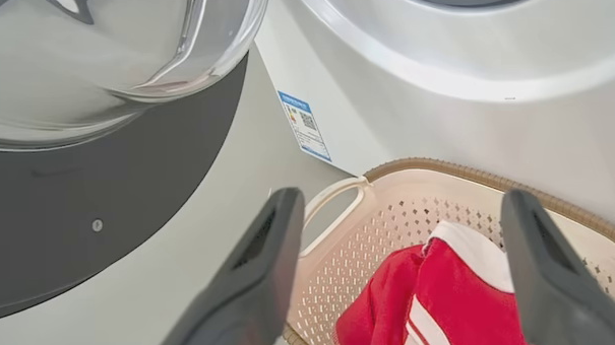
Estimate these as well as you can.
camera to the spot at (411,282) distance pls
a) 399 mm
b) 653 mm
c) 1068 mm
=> a
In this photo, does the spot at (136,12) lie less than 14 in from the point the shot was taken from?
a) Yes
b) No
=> a
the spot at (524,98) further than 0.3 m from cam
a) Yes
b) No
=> a
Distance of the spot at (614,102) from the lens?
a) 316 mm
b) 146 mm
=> a
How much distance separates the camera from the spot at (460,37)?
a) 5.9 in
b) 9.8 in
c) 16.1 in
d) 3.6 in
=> c
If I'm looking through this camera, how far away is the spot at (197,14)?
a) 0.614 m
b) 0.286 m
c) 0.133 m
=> b
